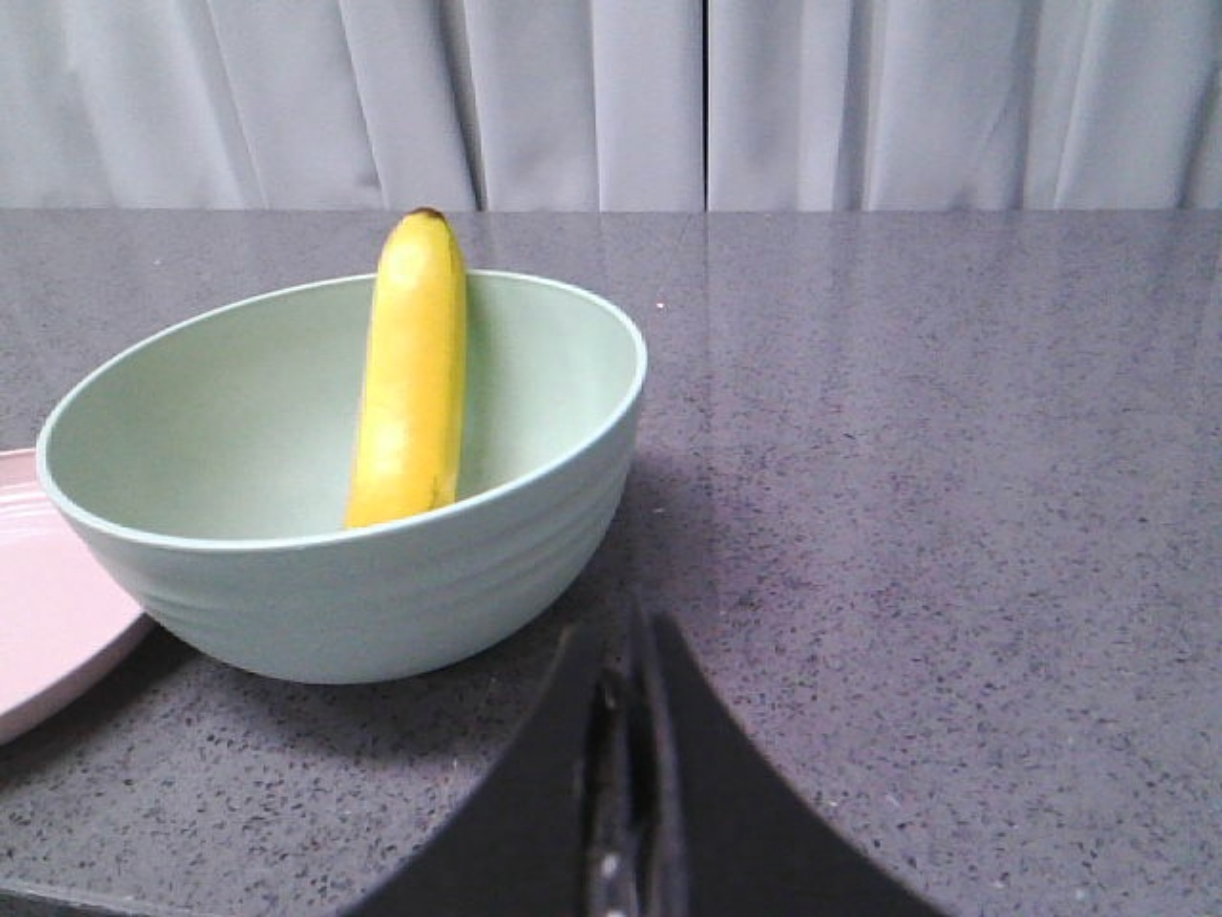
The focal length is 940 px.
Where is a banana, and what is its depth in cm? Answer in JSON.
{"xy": [411, 373], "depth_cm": 35.5}
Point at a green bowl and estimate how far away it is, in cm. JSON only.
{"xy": [346, 575], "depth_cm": 24.9}
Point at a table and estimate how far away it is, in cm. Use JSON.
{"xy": [955, 423], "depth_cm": 46.1}
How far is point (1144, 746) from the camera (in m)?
0.288
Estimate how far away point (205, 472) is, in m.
0.374
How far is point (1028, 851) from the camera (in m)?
0.261
